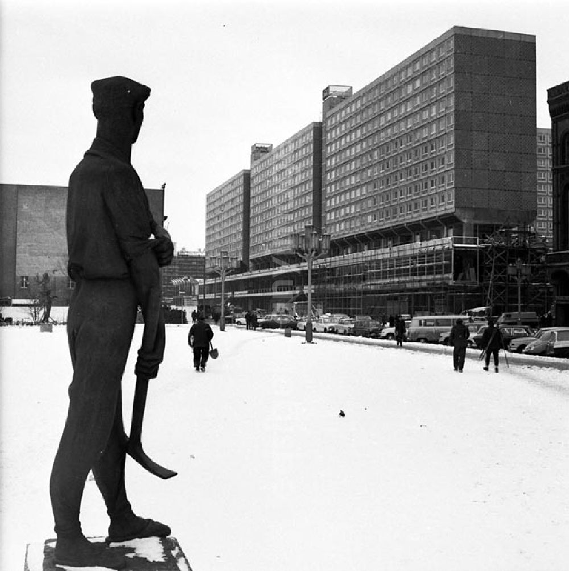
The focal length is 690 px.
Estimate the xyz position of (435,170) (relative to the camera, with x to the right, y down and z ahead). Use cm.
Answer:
(1680, -1280, 7694)

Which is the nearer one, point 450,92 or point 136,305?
point 136,305

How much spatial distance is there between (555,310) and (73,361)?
4756 cm

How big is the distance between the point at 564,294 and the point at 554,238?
412 cm

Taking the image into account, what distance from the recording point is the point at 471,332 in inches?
1508

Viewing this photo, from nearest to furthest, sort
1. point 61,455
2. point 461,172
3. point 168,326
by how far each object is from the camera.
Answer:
point 61,455 < point 168,326 < point 461,172

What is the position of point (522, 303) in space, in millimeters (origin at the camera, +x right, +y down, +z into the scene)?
(21681, 1688, 62906)

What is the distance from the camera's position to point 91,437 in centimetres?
387

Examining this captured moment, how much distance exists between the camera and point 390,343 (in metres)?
38.8

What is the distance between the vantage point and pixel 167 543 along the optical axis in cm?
418

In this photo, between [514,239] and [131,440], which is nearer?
[131,440]

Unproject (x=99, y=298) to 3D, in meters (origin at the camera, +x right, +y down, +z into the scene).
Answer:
(-1.06, 0.07, 3.95)

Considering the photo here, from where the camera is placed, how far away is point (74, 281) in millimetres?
4168

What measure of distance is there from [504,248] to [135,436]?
2411 inches

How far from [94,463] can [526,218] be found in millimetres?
76193

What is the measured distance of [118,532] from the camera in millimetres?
4195

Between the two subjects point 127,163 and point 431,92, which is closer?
point 127,163

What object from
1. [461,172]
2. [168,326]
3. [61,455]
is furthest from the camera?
[461,172]

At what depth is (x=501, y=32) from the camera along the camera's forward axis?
75.2m

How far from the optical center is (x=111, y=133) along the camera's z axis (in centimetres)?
418

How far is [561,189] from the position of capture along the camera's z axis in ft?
156

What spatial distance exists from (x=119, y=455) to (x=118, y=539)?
1.68ft

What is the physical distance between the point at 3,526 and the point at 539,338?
29.2m
